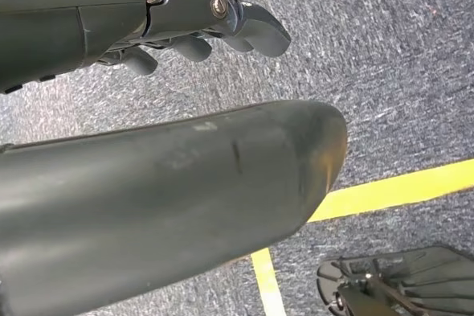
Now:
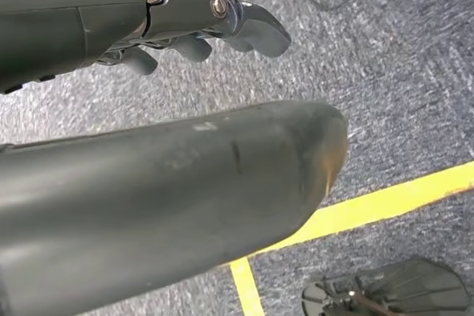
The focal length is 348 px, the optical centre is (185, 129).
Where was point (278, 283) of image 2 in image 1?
[293, 258]
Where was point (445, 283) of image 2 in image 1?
[467, 272]
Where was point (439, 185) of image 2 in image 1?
[472, 173]
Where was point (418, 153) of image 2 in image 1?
[452, 137]
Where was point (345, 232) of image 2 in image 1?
[366, 214]
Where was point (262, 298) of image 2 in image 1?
[276, 272]
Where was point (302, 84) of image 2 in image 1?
[331, 58]
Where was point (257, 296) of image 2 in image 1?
[272, 269]
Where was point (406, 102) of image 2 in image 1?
[444, 83]
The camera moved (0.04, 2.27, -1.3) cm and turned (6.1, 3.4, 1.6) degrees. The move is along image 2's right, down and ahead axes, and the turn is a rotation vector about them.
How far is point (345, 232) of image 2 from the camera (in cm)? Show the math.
In image 1: (366, 214)
Lens distortion: small
With the camera's turn undone = (366, 214) rotated by (-6.1, -3.4, -1.6) degrees = (348, 246)
Shift in y = 246 − 232 = 14 px
Pixels from centre = 246 − 129 = 117 px
Depth = (focal length × move down − pixels from centre × move ahead) / shift = (348 × 2.27 − 117 × (-1.3)) / 14 = (789.96 − (-152.1)) / 14 = 942.06 / 14 = 67.3 cm
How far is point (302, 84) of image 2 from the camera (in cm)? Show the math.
In image 1: (331, 58)
Lens distortion: small
With the camera's turn undone = (331, 58) rotated by (-6.1, -3.4, -1.6) degrees = (304, 93)
Shift in y = 93 − 84 = 9 px, too small to triangulate
Depth ≈ 75.2 cm
